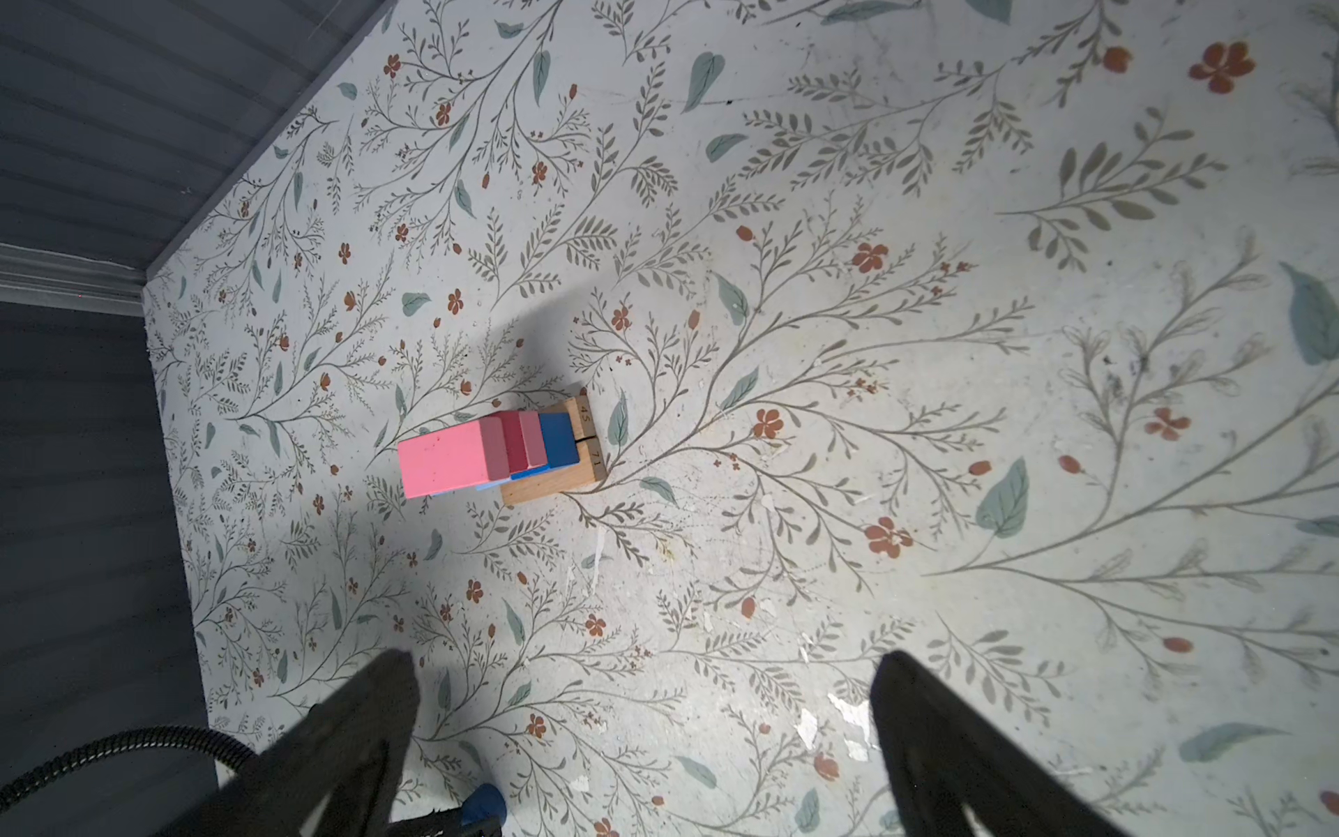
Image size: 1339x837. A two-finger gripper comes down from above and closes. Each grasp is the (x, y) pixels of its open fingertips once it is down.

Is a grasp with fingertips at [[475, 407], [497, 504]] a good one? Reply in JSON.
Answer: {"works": true}

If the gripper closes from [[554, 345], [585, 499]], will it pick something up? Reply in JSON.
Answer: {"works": false, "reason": "misses"}

